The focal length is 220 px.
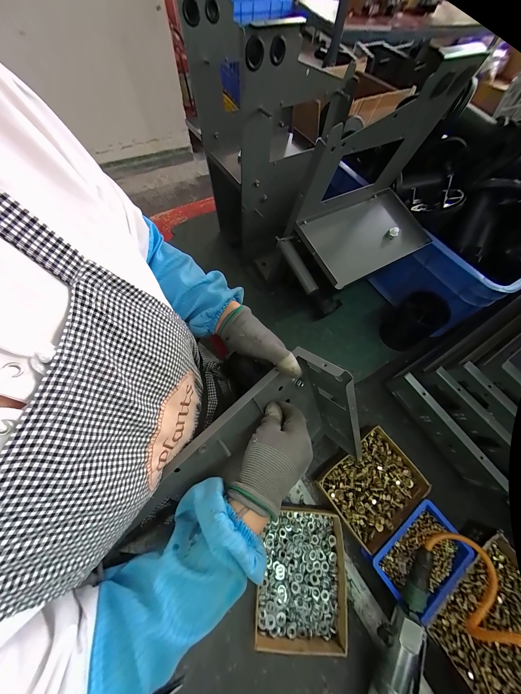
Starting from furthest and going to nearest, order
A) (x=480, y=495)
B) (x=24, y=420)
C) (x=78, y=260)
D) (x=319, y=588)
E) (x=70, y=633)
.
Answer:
1. (x=480, y=495)
2. (x=319, y=588)
3. (x=70, y=633)
4. (x=78, y=260)
5. (x=24, y=420)

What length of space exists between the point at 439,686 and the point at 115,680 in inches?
20.26

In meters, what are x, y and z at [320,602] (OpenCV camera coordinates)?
(0.096, 0.410, 0.357)

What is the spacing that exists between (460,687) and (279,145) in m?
1.064

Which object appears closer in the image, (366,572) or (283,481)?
(283,481)

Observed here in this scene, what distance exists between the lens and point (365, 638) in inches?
14.23

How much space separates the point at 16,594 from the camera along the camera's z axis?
5.21 inches

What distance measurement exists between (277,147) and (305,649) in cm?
95.0

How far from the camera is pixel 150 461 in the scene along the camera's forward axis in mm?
200

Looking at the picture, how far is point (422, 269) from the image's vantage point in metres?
0.511

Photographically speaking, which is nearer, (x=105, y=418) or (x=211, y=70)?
(x=105, y=418)

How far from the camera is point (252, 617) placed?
355 millimetres

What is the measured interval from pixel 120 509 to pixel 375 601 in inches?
19.03

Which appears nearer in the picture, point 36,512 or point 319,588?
point 36,512

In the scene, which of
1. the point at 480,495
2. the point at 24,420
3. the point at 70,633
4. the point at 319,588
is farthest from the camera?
the point at 480,495

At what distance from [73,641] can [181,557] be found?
8.6 cm

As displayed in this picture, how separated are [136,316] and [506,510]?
0.731 meters

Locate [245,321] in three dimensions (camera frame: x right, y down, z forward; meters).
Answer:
(-0.021, -0.037, 0.320)

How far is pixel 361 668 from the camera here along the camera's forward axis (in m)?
0.349

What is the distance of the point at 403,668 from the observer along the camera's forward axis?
0.301m

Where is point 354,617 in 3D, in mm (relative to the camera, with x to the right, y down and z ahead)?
(156, 451, 369)

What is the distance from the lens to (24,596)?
0.137m

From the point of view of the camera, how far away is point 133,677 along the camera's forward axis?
170 mm
